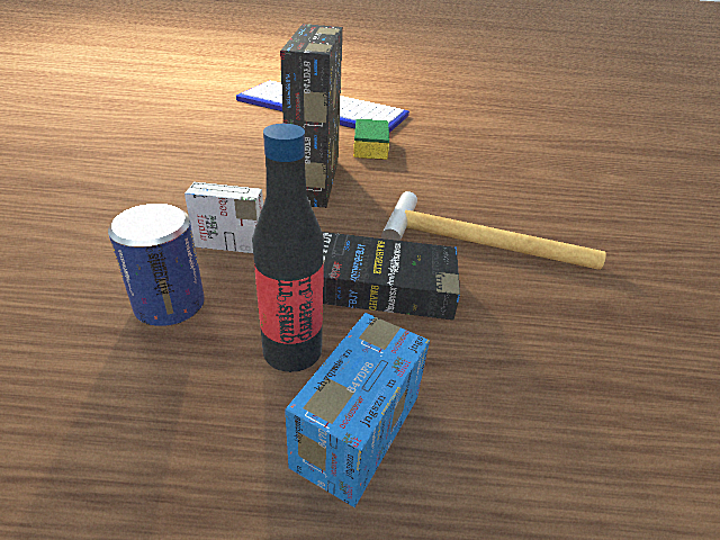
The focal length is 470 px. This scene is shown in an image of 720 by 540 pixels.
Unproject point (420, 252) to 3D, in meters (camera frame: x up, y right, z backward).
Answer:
(0.021, 0.072, -0.564)

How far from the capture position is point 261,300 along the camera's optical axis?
0.42 m

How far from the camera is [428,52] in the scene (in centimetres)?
149.7

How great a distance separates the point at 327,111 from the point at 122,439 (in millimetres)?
443

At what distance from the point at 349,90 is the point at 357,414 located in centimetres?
97.8

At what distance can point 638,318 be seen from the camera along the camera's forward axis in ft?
1.82

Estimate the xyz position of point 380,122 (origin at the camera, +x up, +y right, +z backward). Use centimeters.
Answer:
(28.0, 3.9, -89.7)

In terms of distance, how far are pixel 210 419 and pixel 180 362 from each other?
0.250 ft

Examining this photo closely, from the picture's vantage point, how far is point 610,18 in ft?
7.27

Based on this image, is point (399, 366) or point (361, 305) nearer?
point (399, 366)

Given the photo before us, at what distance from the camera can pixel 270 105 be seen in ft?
3.33

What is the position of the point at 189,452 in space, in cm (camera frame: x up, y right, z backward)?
(-15.0, -14.0, -39.0)

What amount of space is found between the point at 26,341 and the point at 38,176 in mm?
377

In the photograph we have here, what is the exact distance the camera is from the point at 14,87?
3.380 feet

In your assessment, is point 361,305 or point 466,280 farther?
point 466,280

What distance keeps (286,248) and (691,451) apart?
0.40 m

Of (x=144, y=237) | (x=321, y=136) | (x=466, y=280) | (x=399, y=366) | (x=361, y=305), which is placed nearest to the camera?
(x=399, y=366)

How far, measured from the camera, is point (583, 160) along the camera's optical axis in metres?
0.91

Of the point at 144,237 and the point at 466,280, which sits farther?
the point at 466,280

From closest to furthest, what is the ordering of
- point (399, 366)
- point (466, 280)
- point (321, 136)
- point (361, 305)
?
point (399, 366), point (361, 305), point (466, 280), point (321, 136)

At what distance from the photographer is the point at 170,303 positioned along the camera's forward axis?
1.571ft

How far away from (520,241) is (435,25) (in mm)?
1518

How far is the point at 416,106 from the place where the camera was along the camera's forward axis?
42.95 inches
